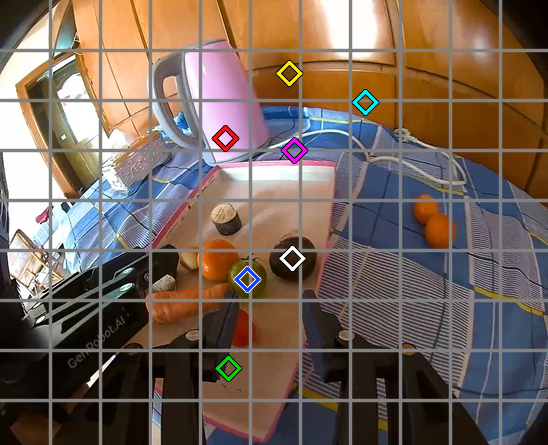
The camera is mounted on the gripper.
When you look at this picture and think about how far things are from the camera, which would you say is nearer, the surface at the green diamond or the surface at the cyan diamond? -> surface at the green diamond
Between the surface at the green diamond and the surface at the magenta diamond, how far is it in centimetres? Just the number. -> 33.3
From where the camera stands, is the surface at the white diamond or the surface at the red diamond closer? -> surface at the white diamond
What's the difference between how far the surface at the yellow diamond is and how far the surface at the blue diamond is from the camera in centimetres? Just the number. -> 20.6
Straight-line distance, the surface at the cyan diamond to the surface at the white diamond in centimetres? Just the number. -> 39.4
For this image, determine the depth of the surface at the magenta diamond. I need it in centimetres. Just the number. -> 34.2
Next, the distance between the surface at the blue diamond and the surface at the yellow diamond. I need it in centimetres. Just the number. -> 46.6
